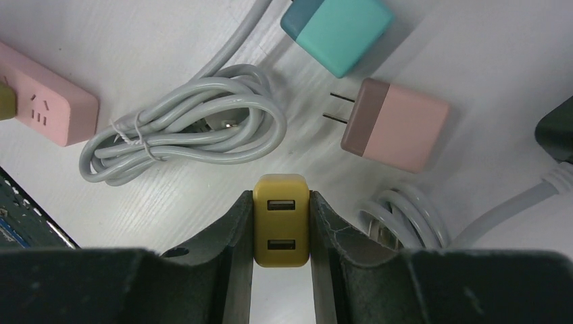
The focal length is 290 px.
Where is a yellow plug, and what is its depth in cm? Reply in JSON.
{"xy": [281, 194], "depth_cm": 13.2}
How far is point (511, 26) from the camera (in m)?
0.144
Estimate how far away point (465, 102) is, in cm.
15.9
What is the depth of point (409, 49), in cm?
16.1
